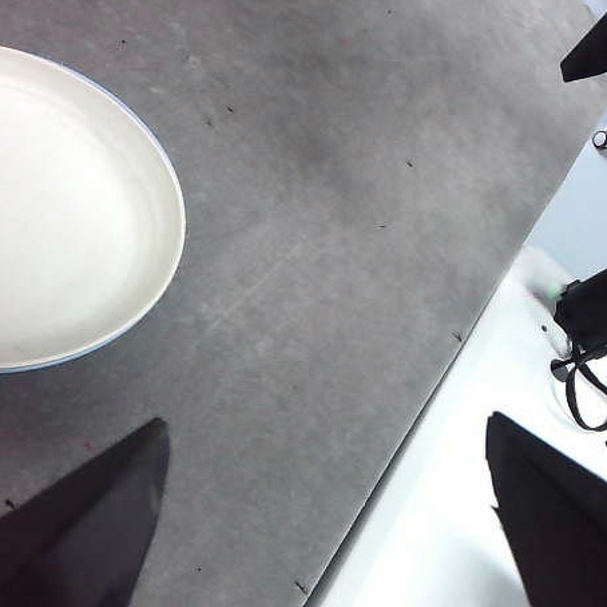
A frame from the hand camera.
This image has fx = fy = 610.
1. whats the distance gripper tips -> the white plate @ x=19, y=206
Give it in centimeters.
28.3
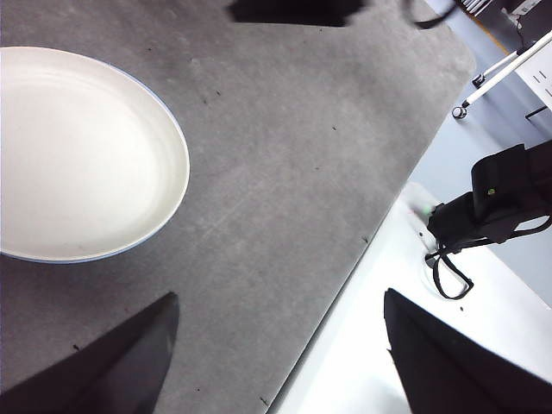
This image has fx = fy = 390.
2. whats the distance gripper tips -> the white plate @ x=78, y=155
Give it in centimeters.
28.1
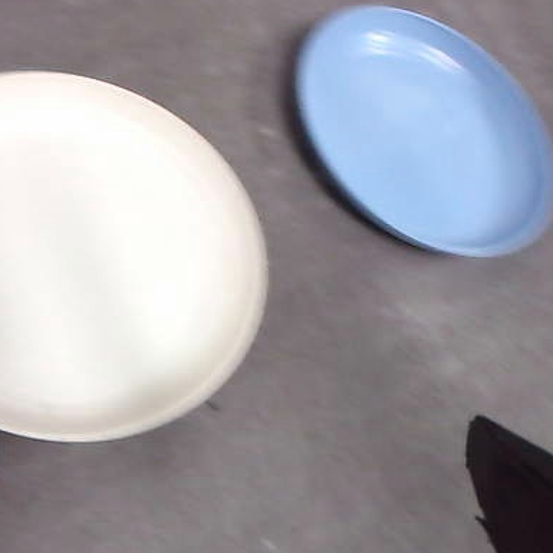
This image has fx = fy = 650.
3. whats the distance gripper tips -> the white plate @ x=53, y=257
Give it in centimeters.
24.3
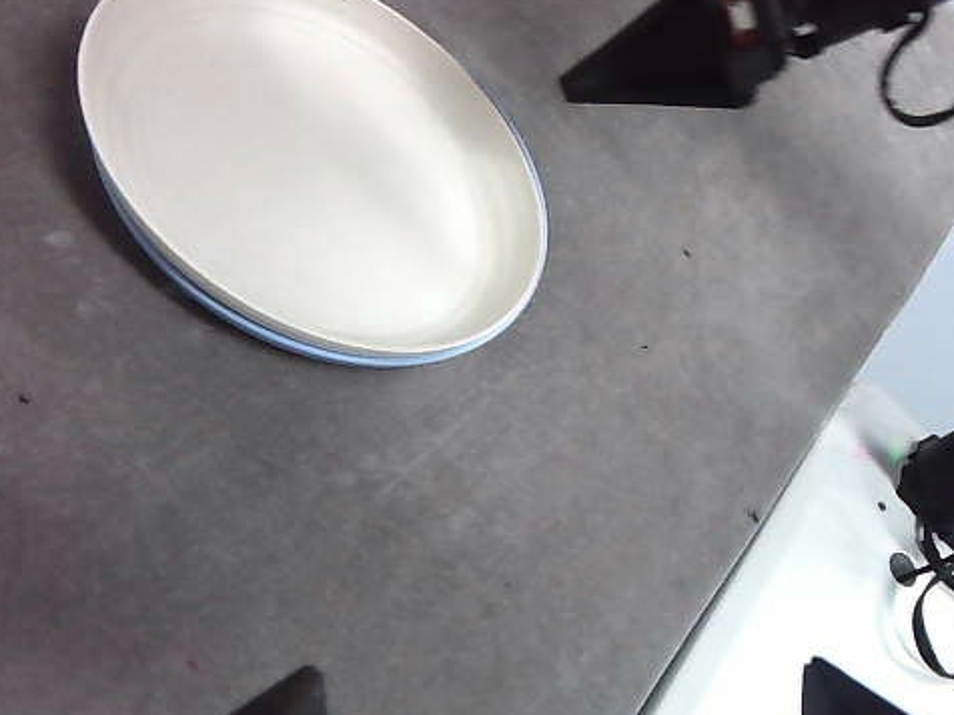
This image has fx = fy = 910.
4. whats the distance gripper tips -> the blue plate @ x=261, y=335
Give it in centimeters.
28.5
